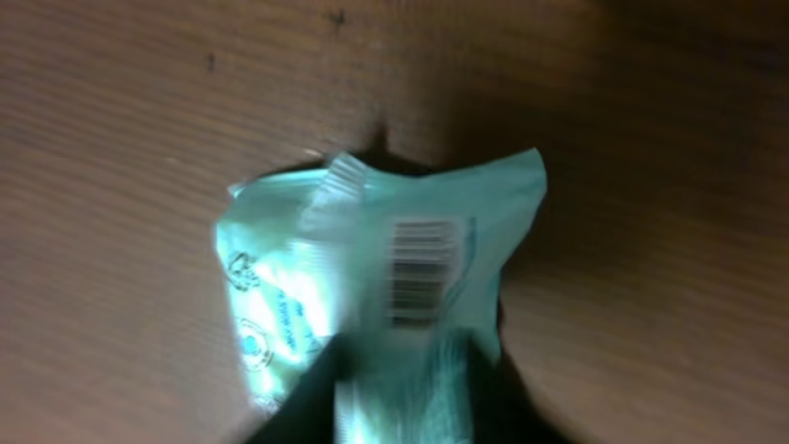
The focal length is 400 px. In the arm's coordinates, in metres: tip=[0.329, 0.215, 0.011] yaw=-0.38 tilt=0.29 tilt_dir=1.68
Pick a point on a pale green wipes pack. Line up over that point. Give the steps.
Pale green wipes pack: at (363, 250)
Where the gripper would land: (390, 367)
Gap right in the picture: about -0.006 m
Gap up in the picture: about 0.029 m
Picture right, in the arm's axes = (cos(yaw), sin(yaw)) = (cos(-0.38), sin(-0.38)) = (0.929, -0.371)
Picture up, in the arm's axes = (-sin(yaw), cos(yaw)) = (0.371, 0.929)
Move = gap right * picture right + gap up * picture up = -0.006 * (0.929, -0.371) + 0.029 * (0.371, 0.929) = (0.005, 0.029) m
New position = tip + move = (0.329, 0.215) + (0.005, 0.029) = (0.334, 0.244) m
Length of the move = sqrt(0.005^2 + 0.029^2) = 0.029 m
Lined up to begin with (within 0.02 m)? 0.029 >= 0.02, so no
